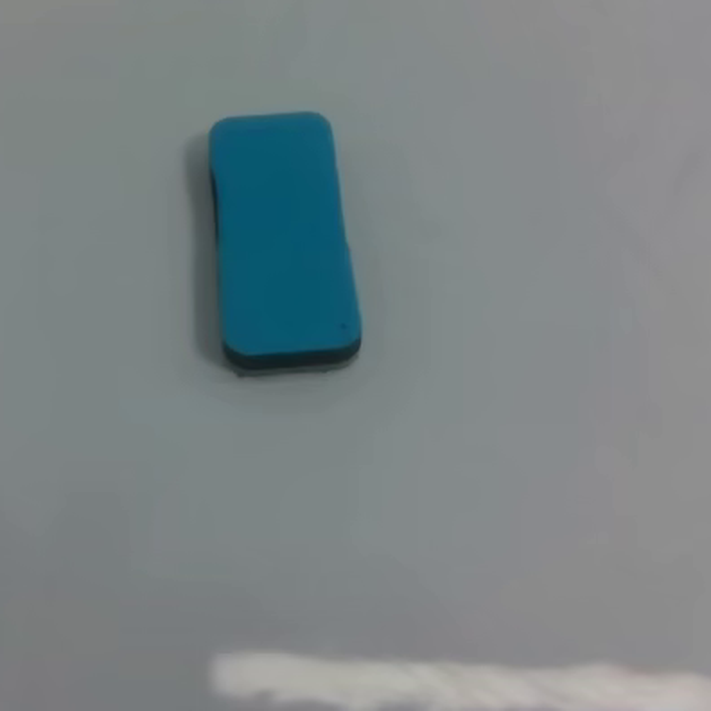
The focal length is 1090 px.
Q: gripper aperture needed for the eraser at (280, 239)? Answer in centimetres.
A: 4.3 centimetres
